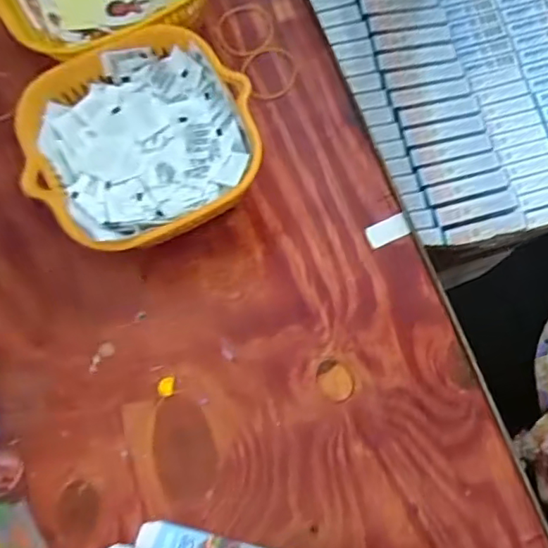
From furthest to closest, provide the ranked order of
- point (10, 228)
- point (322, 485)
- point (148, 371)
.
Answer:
point (10, 228) > point (148, 371) > point (322, 485)

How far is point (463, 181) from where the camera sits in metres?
0.572

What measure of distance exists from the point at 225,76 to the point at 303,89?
8.4 cm

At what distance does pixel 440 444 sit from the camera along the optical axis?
35.0 cm

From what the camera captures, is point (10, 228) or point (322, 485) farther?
point (10, 228)

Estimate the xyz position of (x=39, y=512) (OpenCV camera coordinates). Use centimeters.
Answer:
(-15.5, 16.3, 38.3)

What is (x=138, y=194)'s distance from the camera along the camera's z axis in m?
0.387

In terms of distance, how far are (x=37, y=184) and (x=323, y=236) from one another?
7.32 inches

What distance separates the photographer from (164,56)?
0.404 meters

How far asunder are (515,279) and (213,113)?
32.5 cm

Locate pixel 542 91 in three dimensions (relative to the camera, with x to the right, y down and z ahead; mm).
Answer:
(346, -235, 667)

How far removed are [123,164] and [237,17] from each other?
0.165 m

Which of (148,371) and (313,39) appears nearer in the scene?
(148,371)

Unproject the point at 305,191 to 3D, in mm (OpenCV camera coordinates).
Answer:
(26, -61, 417)

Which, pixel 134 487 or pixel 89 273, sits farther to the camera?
pixel 89 273

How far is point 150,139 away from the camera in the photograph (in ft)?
1.300

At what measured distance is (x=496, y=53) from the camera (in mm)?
690

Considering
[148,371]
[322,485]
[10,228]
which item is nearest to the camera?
[322,485]

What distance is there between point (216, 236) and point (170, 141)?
2.85 inches

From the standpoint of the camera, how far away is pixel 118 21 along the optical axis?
0.451 m

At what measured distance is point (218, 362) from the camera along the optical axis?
392 mm

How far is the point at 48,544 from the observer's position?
374 millimetres
